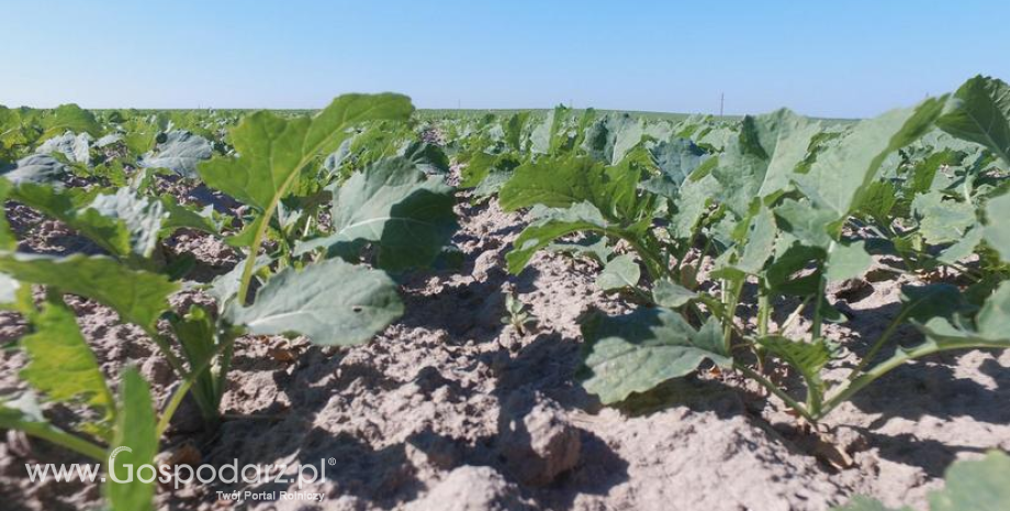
In reality, the small rock near (538, 440) is 41 mm wide.
In this image, the depth of the green leaf near (291, 146) is roughly 432 mm.
The plant stem near (190, 384) lies at a distance from the small rock near (538, 440) of about 184 mm.
